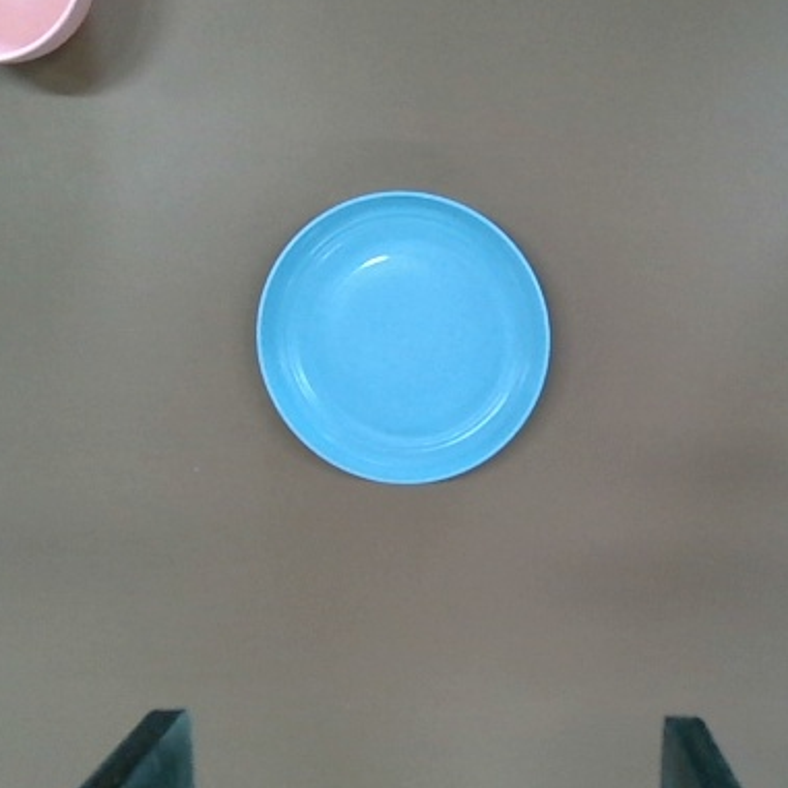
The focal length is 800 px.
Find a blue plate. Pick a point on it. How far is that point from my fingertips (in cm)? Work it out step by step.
Where the fingertips would meet: pixel (434, 735), depth ≈ 16.4 cm
Blue plate: pixel (402, 321), depth ≈ 55.7 cm
Ahead = object depth - fingertip depth = 55.7 - 16.4 = 39.3 cm
Right of the fingertips ≈ -4.8 cm
Down from the fingertips ≈ -14.5 cm
Total distance = sqrt(ahead^2 + right^2 + down^2) = sqrt(39.3^2 + (-4.8)^2 + (-14.5)^2) = 42.2 cm
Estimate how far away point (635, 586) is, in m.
0.61
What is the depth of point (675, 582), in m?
0.61
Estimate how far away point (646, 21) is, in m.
0.52
